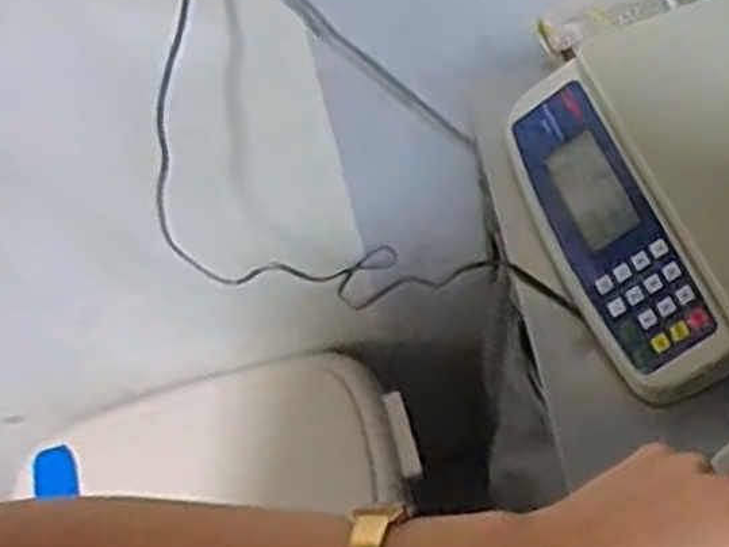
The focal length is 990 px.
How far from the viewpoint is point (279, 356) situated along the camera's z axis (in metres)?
1.005

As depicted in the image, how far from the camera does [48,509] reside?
373mm

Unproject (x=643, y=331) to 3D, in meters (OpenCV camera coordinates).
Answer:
(0.156, 0.032, 0.538)

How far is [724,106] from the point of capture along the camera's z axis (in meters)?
0.553

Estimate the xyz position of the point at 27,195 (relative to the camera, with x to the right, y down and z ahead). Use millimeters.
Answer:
(-236, -56, 785)

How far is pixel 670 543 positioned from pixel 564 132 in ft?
1.097

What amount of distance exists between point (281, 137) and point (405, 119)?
0.286ft

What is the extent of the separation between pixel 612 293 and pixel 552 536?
0.825 ft

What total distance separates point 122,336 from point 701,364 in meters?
0.538

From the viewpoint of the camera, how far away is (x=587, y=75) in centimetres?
57.7

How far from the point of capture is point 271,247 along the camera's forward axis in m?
0.815

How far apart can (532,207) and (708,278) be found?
12.5cm

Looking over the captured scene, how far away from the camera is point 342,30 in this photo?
25.33 inches

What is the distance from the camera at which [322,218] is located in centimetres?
79.5

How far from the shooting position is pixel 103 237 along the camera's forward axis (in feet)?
2.722

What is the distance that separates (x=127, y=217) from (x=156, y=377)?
218 mm

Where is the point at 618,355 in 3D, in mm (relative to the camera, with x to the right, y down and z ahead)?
(143, 46, 543)

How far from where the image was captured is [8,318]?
86.1 centimetres
